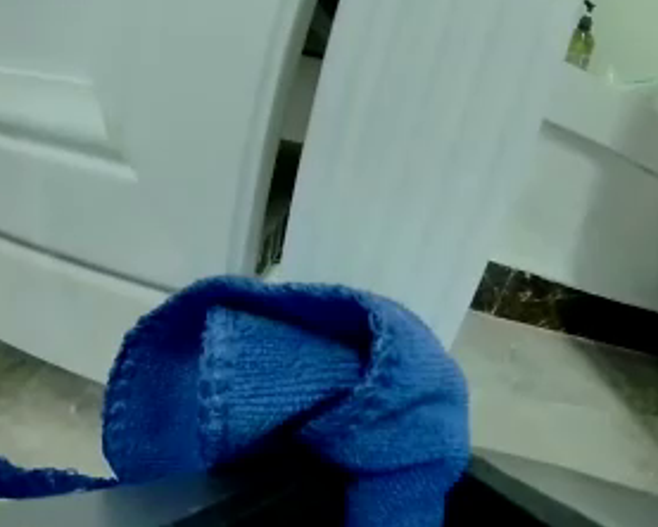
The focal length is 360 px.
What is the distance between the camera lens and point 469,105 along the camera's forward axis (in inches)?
2.62

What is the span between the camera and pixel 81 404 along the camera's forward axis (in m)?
0.31

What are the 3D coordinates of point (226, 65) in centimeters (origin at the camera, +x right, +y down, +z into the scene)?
(-2.3, -4.3, 7.3)

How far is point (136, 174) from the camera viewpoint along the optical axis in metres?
0.09

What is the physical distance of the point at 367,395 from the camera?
0.08 metres

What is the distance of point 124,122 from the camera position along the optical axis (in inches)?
3.22

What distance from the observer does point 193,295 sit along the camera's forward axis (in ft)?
0.32

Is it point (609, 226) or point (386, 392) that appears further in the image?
point (609, 226)

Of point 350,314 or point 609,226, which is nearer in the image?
point 350,314

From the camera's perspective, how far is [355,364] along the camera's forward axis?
8.5 centimetres

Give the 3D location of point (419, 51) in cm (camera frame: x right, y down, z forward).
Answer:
(1.7, -4.3, 6.4)

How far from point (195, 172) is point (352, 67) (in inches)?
1.70

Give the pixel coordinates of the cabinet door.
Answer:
(86,3)

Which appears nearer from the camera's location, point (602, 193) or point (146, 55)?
point (146, 55)

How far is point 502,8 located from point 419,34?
18 mm

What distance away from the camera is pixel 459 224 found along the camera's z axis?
7.7 centimetres

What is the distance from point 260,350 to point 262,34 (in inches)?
2.78

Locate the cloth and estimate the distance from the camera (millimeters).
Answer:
(290, 395), 82 millimeters

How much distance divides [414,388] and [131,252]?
8.2 centimetres
